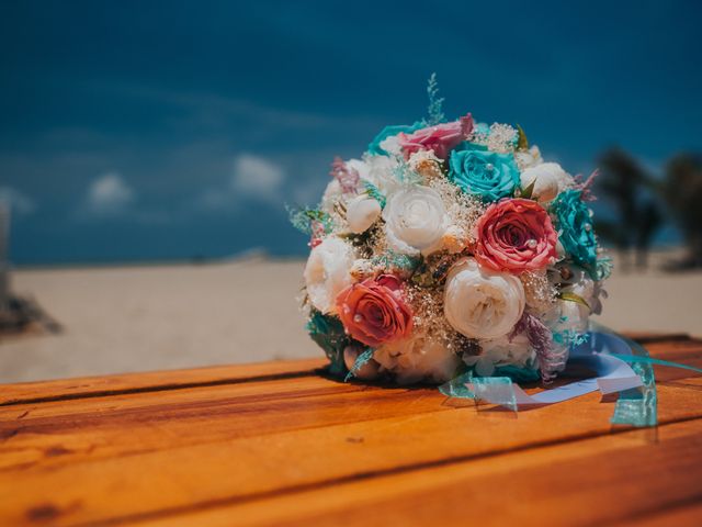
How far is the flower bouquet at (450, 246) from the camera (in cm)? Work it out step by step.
Edges: (290, 220), (592, 220)
Real size ≈ 25.3 cm
Size in pixels = 592 - 290 = 302 px
Focal length ≈ 670 px
Distance from the camera = focal length * real size / size in pixels = 670 * 25.3 / 302 = 56.1 cm
